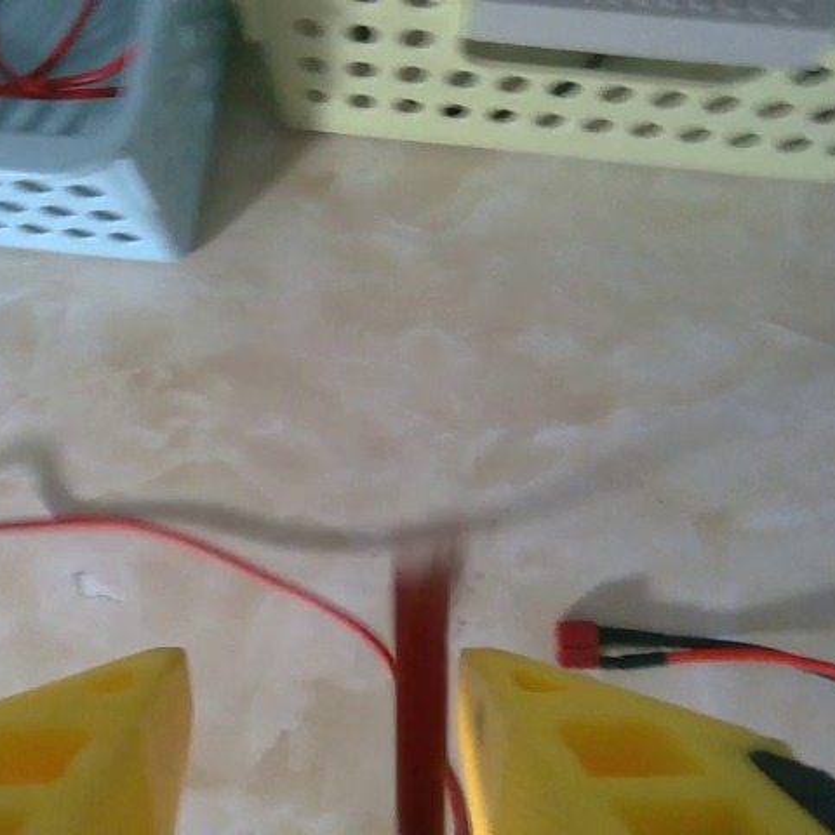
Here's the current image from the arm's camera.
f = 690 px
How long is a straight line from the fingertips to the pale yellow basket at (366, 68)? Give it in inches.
Around 7.0 in.

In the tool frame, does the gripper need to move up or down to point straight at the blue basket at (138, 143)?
Up.

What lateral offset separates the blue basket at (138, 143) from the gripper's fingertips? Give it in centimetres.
Left: 4.3 cm.

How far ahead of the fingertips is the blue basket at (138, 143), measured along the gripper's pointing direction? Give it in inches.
Around 4.1 in.

